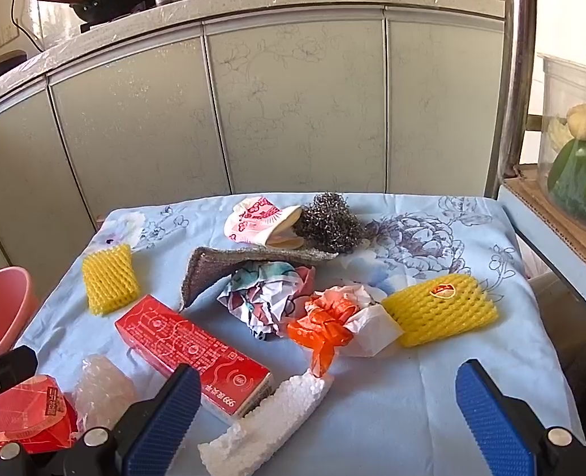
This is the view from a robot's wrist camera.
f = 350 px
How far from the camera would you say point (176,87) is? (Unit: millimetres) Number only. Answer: 690
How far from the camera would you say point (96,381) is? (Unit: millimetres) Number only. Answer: 189
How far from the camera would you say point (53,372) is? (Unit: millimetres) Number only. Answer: 243
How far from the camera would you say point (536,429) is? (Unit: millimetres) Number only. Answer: 61
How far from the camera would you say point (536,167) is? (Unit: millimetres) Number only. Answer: 357
